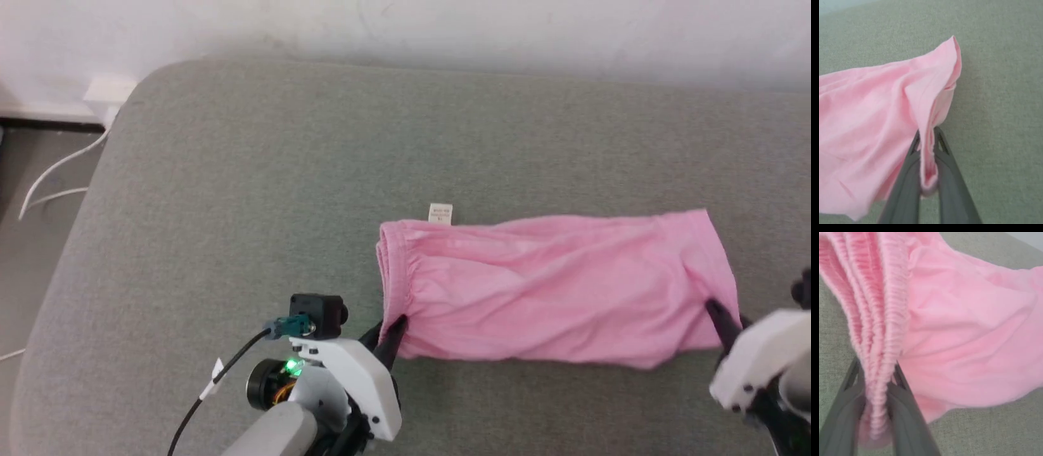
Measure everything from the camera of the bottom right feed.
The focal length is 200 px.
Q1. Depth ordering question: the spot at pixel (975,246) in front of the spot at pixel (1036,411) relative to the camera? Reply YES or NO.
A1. NO

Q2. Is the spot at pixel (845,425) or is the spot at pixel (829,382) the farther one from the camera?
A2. The spot at pixel (829,382)

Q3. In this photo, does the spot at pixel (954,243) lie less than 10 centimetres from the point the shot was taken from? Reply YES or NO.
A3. NO

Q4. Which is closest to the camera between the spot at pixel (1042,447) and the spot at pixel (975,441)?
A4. The spot at pixel (975,441)

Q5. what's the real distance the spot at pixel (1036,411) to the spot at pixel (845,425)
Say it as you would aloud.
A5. Twenty-three centimetres

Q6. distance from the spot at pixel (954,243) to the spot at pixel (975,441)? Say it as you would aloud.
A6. Twenty-three centimetres

